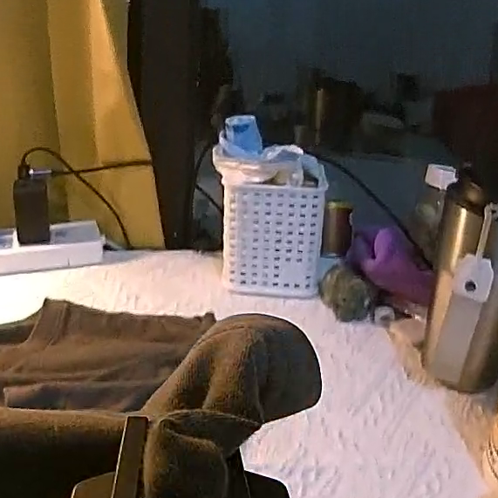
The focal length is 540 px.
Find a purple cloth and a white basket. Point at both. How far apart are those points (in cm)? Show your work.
Purple cloth: pixel (382, 255), depth: about 47.5 cm
White basket: pixel (270, 223), depth: about 49.7 cm
Difference in the image plane: about 10.7 cm
Depth difference = 49.7 - 47.5 = 2.2 cm
Distance = sqrt(difference in the image plane^2 + depth difference^2) = sqrt(10.7^2 + 2.2^2) = 10.9 cm
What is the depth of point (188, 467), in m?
0.092
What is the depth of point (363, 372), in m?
0.420
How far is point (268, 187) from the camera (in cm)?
47.9
